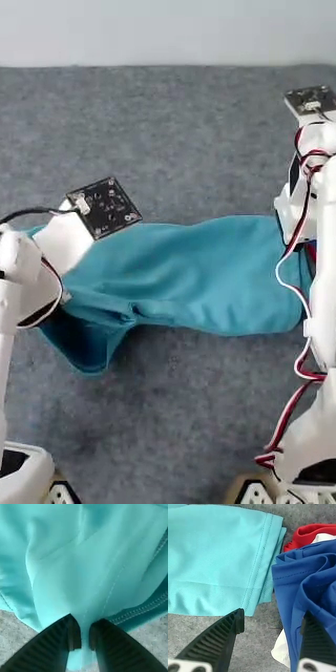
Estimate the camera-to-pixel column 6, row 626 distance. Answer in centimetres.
27.0
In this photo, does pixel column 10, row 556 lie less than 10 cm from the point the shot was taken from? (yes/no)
no
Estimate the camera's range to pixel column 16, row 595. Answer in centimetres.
21.5
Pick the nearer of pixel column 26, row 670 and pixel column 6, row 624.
pixel column 26, row 670
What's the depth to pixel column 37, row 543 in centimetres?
19.4
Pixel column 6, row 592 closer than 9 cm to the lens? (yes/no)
no
